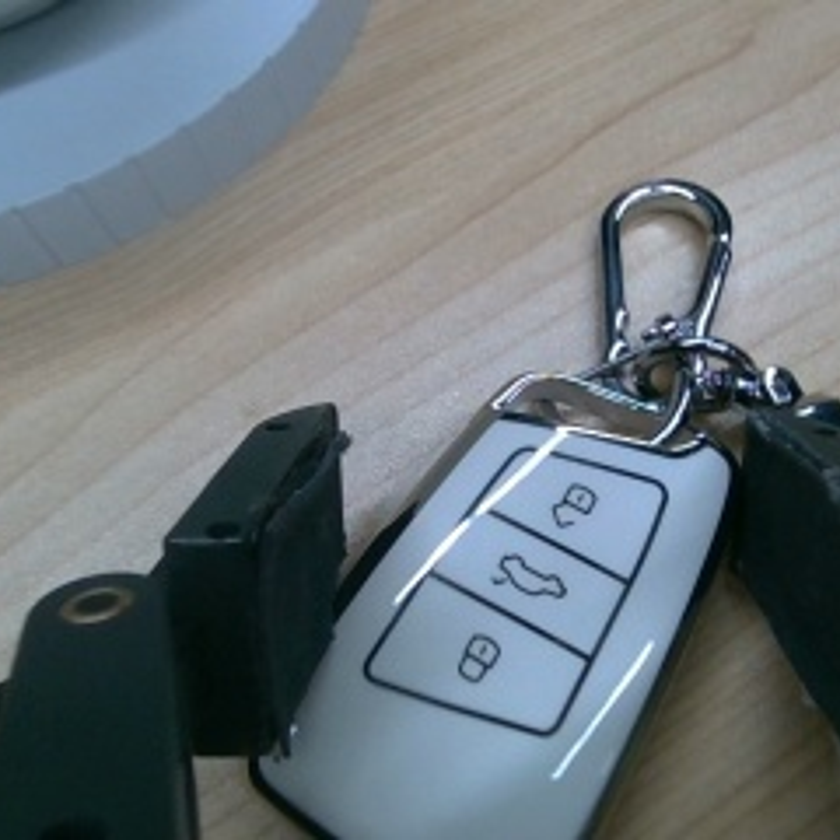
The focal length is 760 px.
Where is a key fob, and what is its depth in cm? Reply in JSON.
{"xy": [533, 582], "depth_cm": 9.4}
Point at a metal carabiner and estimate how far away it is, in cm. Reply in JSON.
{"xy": [677, 197], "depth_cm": 13.5}
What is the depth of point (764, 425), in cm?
8.8
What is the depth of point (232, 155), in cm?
13.8
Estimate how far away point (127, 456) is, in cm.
11.9
